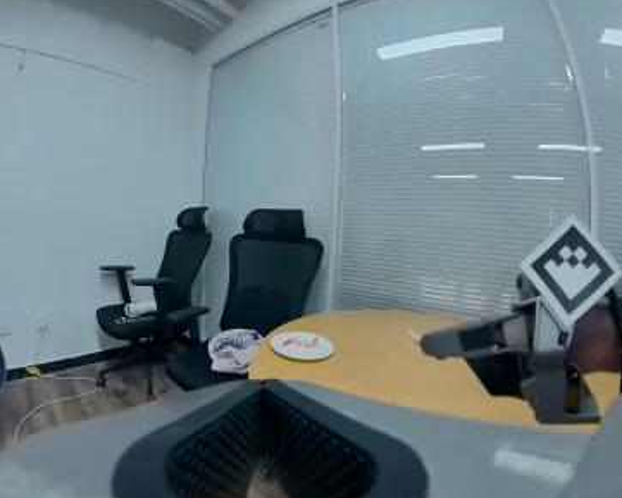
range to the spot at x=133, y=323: 1.20 meters
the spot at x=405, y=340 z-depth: 0.76 meters
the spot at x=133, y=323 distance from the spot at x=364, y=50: 1.90 meters
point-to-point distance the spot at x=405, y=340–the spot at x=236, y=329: 0.83 meters
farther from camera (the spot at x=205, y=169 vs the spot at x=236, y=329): the spot at x=205, y=169
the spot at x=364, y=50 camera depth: 1.14 meters
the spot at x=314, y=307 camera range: 1.34 meters
